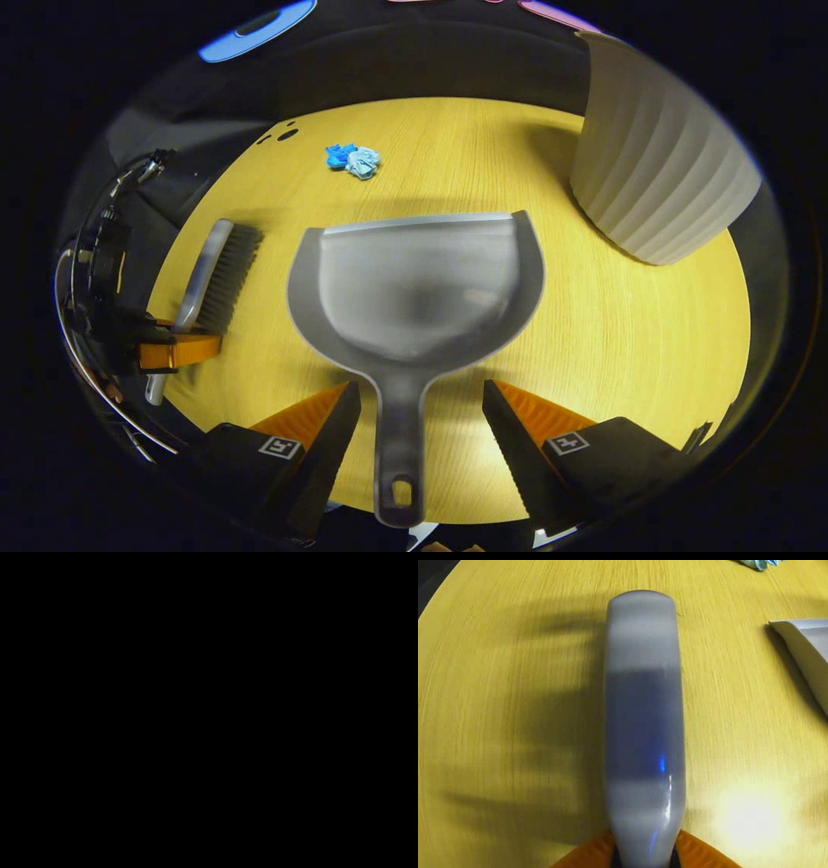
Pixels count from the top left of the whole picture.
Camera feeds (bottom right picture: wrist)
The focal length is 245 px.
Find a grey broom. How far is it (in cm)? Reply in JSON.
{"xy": [643, 731], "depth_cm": 10.9}
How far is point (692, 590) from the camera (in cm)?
19.0
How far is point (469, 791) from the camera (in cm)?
14.9
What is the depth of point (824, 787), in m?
0.15
